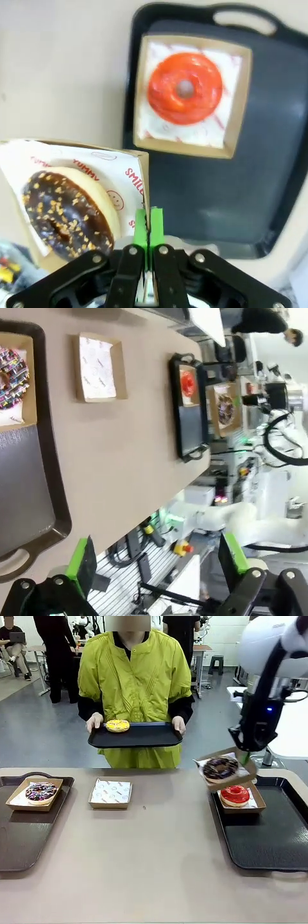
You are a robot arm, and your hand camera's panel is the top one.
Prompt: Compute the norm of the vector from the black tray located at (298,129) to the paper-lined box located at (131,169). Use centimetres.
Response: 29.3 cm

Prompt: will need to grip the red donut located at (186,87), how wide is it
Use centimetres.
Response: 9.0 cm

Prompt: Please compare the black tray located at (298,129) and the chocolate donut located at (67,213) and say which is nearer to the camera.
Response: the chocolate donut

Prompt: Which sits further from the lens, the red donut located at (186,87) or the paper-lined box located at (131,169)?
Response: the red donut

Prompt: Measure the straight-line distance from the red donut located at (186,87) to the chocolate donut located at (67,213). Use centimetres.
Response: 19.7 cm

